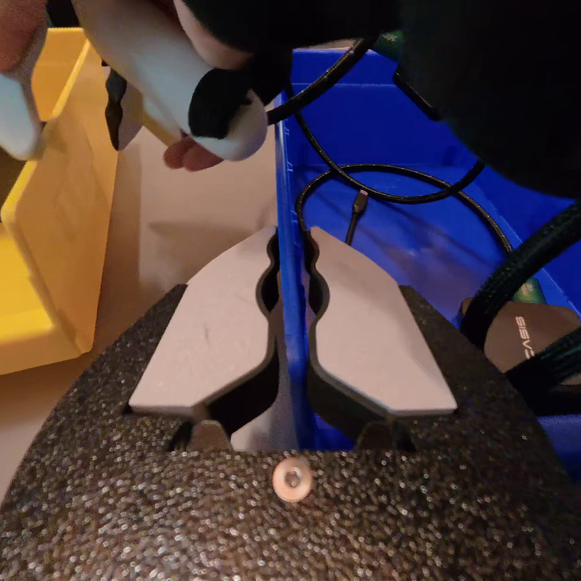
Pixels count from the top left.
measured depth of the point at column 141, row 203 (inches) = 11.1
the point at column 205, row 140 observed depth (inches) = 4.5
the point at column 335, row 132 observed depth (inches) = 11.6
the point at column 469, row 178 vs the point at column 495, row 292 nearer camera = point at column 495, row 292
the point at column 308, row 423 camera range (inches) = 4.0
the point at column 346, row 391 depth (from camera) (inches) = 2.7
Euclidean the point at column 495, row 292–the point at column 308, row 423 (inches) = 2.7
